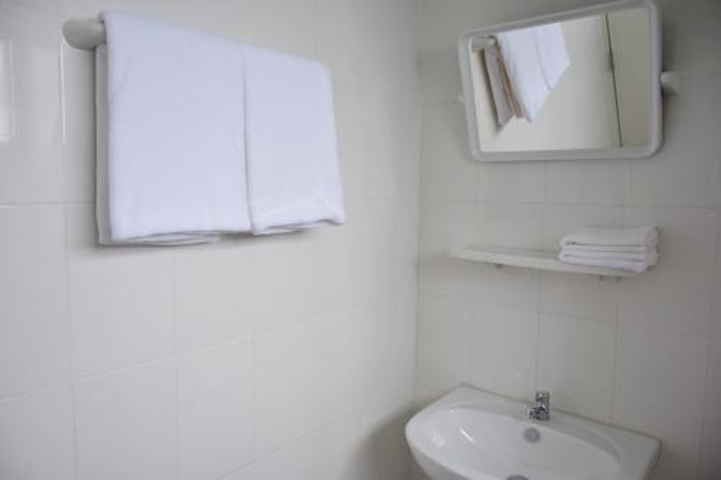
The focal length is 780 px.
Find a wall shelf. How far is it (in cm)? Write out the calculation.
Pixel: (531, 261)
Opposite edges: (453, 250), (636, 274)
Size in the image = sqrt((636 - 453)^2 + (274 - 250)^2) = 185 px
True size ≈ 43.7 cm
Depth = focal length * true size / size in the image = 780 * 43.7 / 185 = 184.2 cm
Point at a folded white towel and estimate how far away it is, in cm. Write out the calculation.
Pixel: (169, 136)
Opposite edges: (160, 23), (178, 242)
Size in the image = sqrt((178 - 160)^2 + (242 - 23)^2) = 220 px
True size ≈ 38.2 cm
Depth = focal length * true size / size in the image = 780 * 38.2 / 220 = 135.4 cm
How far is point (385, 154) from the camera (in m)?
2.022
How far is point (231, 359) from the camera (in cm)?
161.9
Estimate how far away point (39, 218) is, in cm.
129.2
